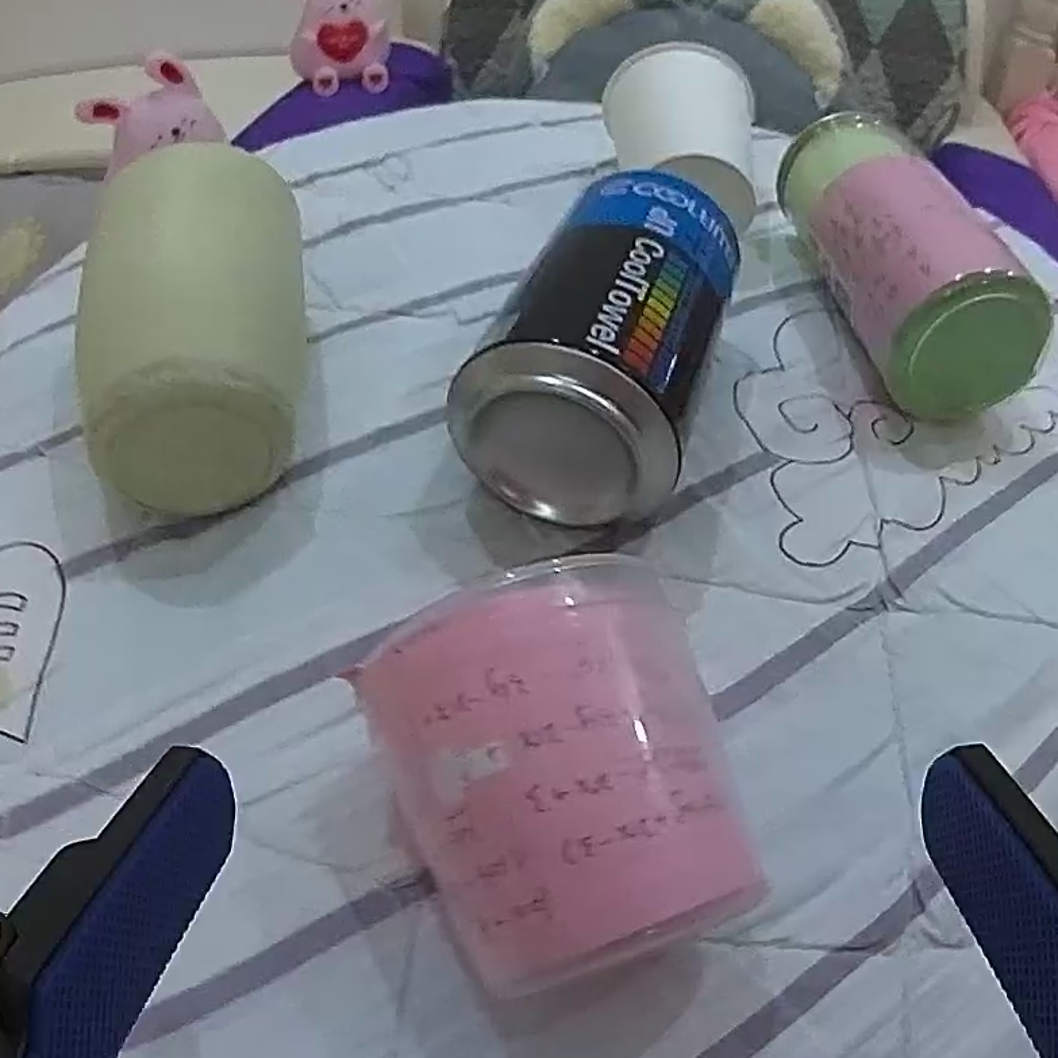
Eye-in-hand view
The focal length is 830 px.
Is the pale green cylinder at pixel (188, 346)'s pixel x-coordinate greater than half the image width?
No.

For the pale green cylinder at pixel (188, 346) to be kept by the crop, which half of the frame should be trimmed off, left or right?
Right.

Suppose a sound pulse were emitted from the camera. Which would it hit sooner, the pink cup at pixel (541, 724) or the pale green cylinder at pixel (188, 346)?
The pink cup.

